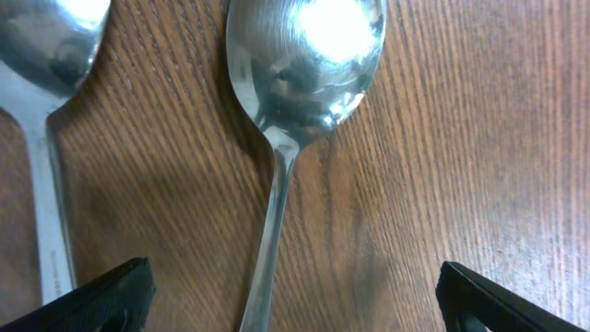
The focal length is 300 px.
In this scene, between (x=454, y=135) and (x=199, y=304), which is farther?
(x=199, y=304)

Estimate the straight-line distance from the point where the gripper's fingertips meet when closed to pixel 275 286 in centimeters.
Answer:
3.1

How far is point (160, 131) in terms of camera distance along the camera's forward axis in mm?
98

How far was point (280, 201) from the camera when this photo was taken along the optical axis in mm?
107

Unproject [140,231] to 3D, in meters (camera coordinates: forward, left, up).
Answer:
(0.112, 0.057, -0.025)

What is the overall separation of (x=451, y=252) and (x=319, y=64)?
90mm

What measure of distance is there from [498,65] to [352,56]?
4.8cm

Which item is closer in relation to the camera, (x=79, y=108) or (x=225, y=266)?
(x=79, y=108)

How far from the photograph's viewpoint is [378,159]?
0.103 meters

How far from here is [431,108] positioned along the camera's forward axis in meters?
0.098

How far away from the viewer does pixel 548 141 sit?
10.2cm

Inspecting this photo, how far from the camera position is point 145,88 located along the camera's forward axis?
3.69 inches

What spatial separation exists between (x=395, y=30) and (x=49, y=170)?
122mm

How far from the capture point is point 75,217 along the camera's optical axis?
0.109 m

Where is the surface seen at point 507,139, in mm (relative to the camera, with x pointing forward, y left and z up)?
(102, -74, 9)

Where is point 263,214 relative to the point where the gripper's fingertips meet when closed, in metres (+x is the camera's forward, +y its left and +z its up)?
(0.015, 0.010, 0.017)

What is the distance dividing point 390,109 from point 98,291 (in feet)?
0.315

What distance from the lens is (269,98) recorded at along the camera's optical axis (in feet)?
0.290

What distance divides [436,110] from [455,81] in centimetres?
1.0

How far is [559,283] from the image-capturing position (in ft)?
0.405

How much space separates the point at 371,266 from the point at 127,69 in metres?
0.111

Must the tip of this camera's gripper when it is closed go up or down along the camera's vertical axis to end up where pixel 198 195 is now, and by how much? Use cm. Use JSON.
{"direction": "up", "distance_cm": 2.4}

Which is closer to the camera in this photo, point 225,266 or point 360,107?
point 360,107

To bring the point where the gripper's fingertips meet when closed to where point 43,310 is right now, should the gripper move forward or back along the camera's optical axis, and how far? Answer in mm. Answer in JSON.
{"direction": "back", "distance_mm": 33}

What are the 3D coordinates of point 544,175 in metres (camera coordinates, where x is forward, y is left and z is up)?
(0.106, -0.091, -0.004)
